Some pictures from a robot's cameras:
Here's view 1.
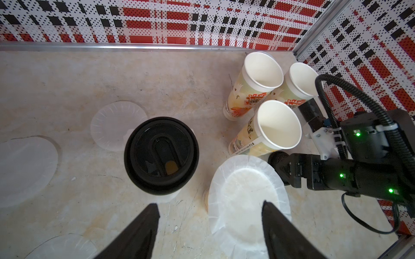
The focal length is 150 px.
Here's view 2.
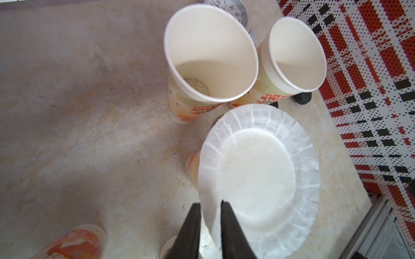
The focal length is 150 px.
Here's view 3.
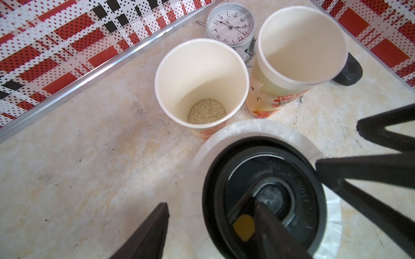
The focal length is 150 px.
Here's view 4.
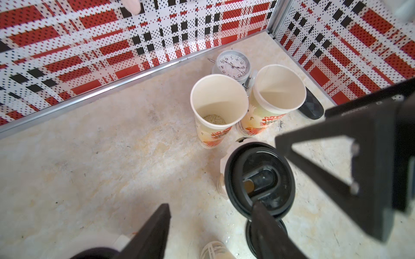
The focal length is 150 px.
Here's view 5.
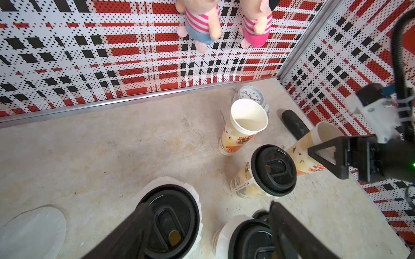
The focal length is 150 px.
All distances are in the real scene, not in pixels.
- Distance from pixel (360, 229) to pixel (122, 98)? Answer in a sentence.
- Taking depth into account, pixel (122, 98) and pixel (360, 229) are 832 millimeters apart.
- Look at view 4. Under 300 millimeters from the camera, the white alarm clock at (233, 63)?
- No.
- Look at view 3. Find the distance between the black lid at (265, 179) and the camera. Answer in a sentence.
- The range from the camera to the black lid at (265, 179) is 98 millimeters.
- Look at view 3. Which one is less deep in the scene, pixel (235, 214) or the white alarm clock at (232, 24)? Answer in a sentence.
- Of pixel (235, 214) and the white alarm clock at (232, 24), the camera is closer to pixel (235, 214).
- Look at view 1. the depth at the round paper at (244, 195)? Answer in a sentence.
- The round paper at (244, 195) has a depth from the camera of 191 millimeters.
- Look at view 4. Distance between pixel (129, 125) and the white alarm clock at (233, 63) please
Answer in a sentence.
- The distance separating pixel (129, 125) and the white alarm clock at (233, 63) is roughly 325 millimeters.
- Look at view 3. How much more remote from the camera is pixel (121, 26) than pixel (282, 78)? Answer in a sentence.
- Subtracting the depth of pixel (282, 78) from that of pixel (121, 26) gives 204 millimeters.
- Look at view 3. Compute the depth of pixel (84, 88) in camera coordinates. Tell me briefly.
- The camera is separated from pixel (84, 88) by 331 millimeters.
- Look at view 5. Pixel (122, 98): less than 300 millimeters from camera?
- No.
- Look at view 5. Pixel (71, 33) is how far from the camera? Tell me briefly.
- The z-distance from the camera to pixel (71, 33) is 323 millimeters.
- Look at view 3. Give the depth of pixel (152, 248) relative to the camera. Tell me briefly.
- The depth of pixel (152, 248) is 76 millimeters.
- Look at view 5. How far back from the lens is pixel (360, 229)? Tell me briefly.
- The distance from the camera to pixel (360, 229) is 432 millimeters.
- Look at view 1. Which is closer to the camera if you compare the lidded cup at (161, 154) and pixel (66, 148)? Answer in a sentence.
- Comparing the lidded cup at (161, 154) and pixel (66, 148), the smaller distance from the camera belongs to the lidded cup at (161, 154).
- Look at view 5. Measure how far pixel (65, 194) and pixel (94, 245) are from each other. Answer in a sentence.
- Pixel (94, 245) lies at a distance from pixel (65, 194) of about 127 millimeters.
